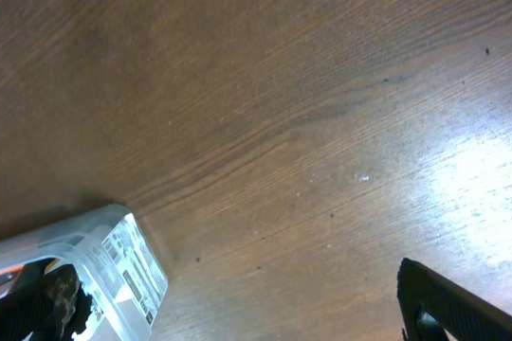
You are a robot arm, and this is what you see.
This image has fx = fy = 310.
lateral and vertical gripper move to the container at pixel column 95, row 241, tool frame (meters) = 0.103 to the left, 0.079 down
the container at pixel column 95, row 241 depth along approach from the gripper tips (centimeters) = 12.2
